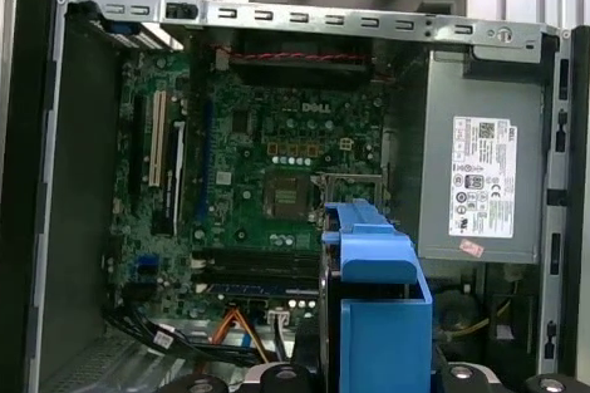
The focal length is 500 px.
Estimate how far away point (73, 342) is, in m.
0.386
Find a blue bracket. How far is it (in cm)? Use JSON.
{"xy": [387, 332], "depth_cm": 11.0}
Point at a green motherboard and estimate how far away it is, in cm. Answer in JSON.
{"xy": [230, 168], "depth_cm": 46.0}
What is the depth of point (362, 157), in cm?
46.2
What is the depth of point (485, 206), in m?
0.324
